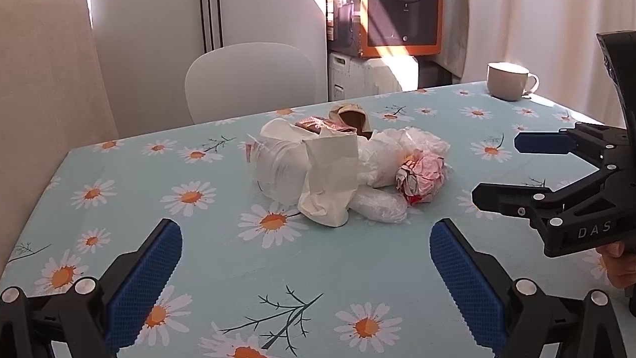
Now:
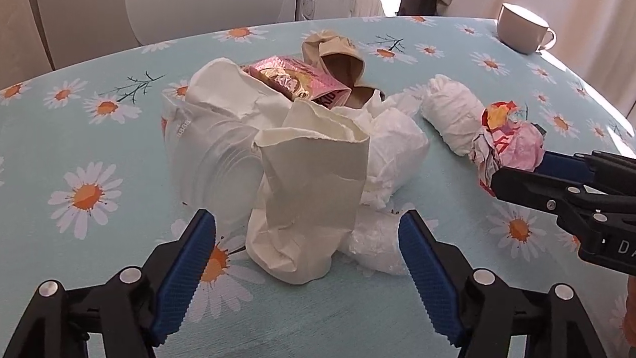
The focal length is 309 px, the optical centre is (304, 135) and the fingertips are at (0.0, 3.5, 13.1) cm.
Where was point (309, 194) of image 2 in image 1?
[331, 171]
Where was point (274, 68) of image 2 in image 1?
[310, 122]
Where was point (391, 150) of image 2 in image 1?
[373, 148]
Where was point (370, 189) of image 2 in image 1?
[364, 170]
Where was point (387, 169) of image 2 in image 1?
[371, 158]
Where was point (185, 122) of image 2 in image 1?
[260, 147]
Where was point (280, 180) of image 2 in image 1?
[314, 158]
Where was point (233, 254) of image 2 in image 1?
[290, 217]
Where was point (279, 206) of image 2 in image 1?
[316, 177]
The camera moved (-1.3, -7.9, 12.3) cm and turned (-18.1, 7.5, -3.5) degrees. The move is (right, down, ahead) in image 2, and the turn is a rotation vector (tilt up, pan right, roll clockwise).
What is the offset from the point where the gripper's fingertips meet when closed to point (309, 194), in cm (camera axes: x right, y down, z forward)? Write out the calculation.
Match in image 1: (331, 171)
Lens distortion: small
Corrected for the turn = (331, 171) rotated by (18.1, -7.5, 3.5) degrees = (291, 73)
Parallax in y = 73 − 194 = -121 px
Pixels from centre = 73 − 135 = -62 px
Depth = (focal length × move down − pixels from centre × move ahead) ÷ parallax = (309 × (-7.9) − (-62) × 12.3) ÷ (-121) = (-2441.1 − (-762.6)) ÷ (-121) = -1678.5 ÷ (-121) = 13.9 cm
Right of the camera = (x − centre x) × depth ÷ focal length = (309 − 304) × 13.9 ÷ 309 = 0.2 cm
Down from the camera = (y − centre y) × depth ÷ focal length = (194 − 135) × 13.9 ÷ 309 = 2.7 cm
Offset = (right, down, depth) − fingertips = (0.2, 2.7, 13.9) − (0.0, 3.5, 13.1) = (0.2, -0.8, 0.8) cm
Between the fingers? maybe
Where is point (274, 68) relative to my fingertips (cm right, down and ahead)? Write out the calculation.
Match in image 1: (310, 122)
Lens distortion: small
Corrected for the turn = (310, 122) rotated by (18.1, -7.5, 3.5) degrees = (272, 18)
Parallax in y = 18 − 68 = -50 px
Pixels from centre = 18 − 135 = -117 px
Depth = (focal length × move down − pixels from centre × move ahead) ÷ parallax = (309 × (-7.9) − (-117) × 12.3) ÷ (-50) = (-2441.1 − (-1439.1)) ÷ (-50) = -1002 ÷ (-50) = 20.0 cm
Right of the camera ≈ -2.0 cm
Down from the camera ≈ -4.5 cm
Offset = (right, down, depth) − fingertips = (-2.0, -4.5, 20.0) − (0.0, 3.5, 13.1) = (-2.0, -8.0, 6.9) cm
Between the fingers? no
